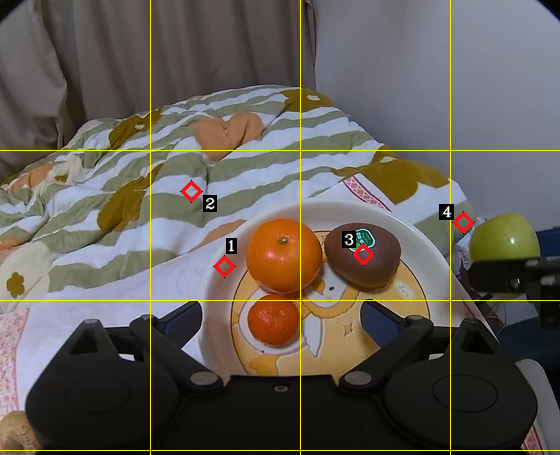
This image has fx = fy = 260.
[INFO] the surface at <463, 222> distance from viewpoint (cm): 40.8
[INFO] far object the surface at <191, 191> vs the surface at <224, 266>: surface at <191, 191>
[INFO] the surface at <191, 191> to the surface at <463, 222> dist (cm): 56.2
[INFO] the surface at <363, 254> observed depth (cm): 18.4
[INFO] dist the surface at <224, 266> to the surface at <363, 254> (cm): 10.5
